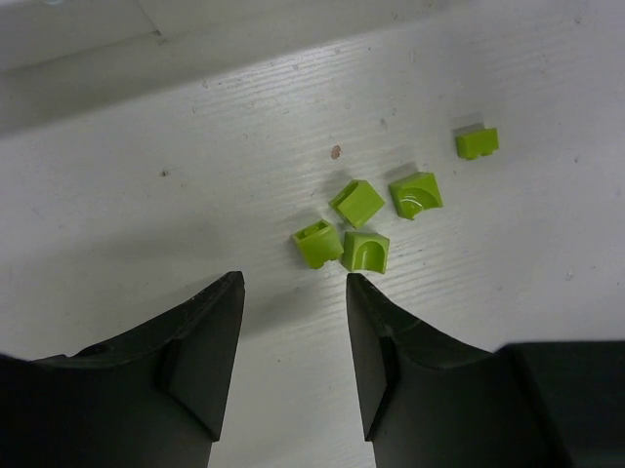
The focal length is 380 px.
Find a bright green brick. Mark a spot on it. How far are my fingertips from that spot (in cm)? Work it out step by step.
Where the fingertips would meet: at (299, 281), depth ≈ 14.9 cm
Bright green brick: at (358, 202), depth ≈ 15.3 cm
Ahead = object depth − fingertip depth = 15.3 − 14.9 = 0.4 cm
Right of the fingertips ≈ 2.3 cm
Down from the fingertips ≈ -3.1 cm
Total distance = √(ahead² + right² + down²) = √(0.4² + 2.3² + (-3.1)²) = 3.9 cm
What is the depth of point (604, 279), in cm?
20.7
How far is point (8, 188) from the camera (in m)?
0.139
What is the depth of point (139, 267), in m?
0.155
